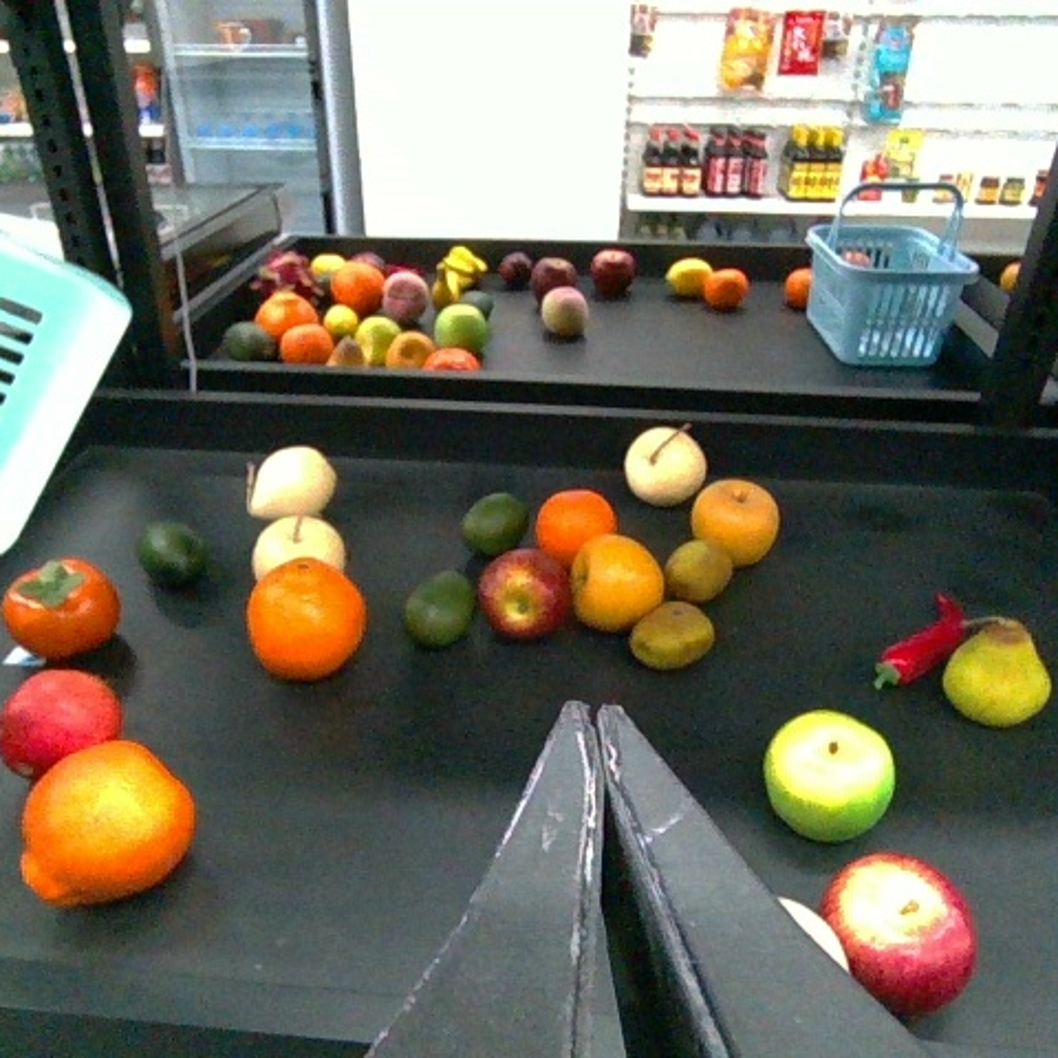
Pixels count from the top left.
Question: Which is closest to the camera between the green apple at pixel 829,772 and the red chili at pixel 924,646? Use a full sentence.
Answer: Comparing how far the green apple at pixel 829,772 and the red chili at pixel 924,646 are from the camera, the nearer is the green apple.

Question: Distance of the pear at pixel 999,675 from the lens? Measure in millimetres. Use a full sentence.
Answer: The camera is separated from the pear at pixel 999,675 by 662 millimetres.

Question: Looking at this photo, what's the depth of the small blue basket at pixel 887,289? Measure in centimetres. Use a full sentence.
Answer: Relative to the camera, the small blue basket at pixel 887,289 sits at a depth of 138 centimetres.

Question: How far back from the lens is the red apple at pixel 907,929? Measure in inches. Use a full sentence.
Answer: The red apple at pixel 907,929 lies at roughly 18 inches from the camera.

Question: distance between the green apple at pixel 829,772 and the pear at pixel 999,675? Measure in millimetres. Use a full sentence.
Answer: Taking depth into account, the green apple at pixel 829,772 and the pear at pixel 999,675 are 192 millimetres apart.

